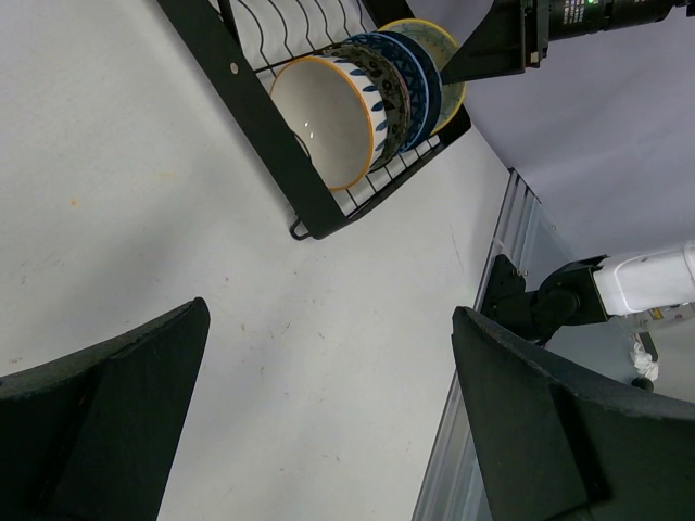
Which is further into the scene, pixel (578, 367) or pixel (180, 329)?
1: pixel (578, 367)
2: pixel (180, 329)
2
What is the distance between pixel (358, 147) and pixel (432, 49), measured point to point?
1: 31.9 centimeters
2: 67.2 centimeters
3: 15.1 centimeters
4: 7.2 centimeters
3
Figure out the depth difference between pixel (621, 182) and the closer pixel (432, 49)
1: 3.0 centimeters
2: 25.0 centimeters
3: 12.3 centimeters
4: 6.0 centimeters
2
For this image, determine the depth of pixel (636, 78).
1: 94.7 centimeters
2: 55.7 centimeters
2
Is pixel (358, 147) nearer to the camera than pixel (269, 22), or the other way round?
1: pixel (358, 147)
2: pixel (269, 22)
1
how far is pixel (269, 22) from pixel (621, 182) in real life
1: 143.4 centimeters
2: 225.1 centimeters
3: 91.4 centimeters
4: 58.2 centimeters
4
